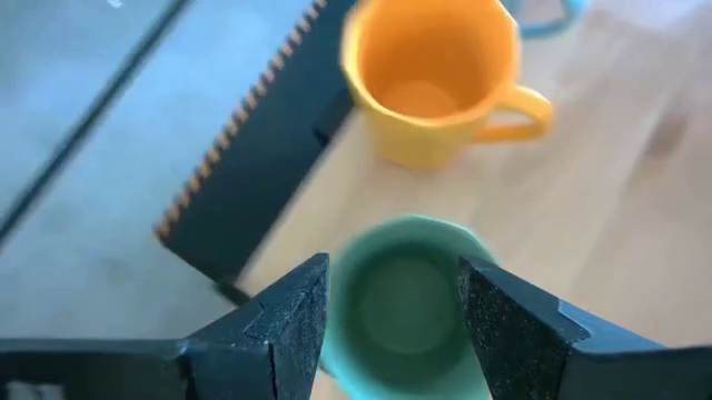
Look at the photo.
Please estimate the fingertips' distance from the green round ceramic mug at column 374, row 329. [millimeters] I'd put it at 77 mm.
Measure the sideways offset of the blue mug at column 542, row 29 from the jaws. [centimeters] Approximately 13.4 cm right.
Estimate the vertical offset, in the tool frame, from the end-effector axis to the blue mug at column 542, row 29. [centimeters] In the tool frame, the vertical correction needed to align with the blue mug at column 542, row 29 is 8.9 cm up.
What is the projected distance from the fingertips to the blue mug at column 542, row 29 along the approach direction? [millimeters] Close to 216 mm.
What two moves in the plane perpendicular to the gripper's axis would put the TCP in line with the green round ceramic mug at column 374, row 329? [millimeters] The gripper should go 3 mm left and 62 mm down.
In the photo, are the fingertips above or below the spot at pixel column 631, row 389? The fingertips appear above the spot at pixel column 631, row 389 in the photo.
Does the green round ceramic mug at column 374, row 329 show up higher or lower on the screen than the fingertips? The green round ceramic mug at column 374, row 329 is lower in the frame.
